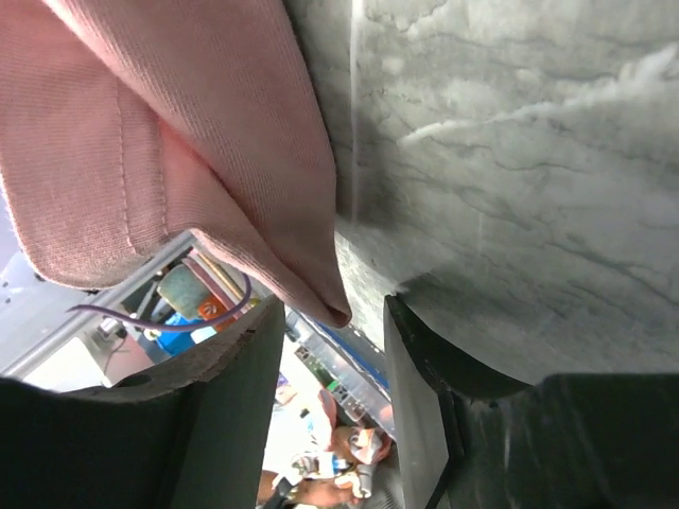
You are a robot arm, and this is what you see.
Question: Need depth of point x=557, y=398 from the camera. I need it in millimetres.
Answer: Around 32 millimetres

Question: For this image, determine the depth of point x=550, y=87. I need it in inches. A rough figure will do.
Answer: Around 2 inches

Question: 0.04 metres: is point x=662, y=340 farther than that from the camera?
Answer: Yes

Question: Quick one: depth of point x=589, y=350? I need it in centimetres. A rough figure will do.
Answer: Around 8 centimetres

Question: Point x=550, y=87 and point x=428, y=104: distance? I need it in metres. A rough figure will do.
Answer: Around 0.02 metres

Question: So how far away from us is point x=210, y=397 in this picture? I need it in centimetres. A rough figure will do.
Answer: Around 7 centimetres

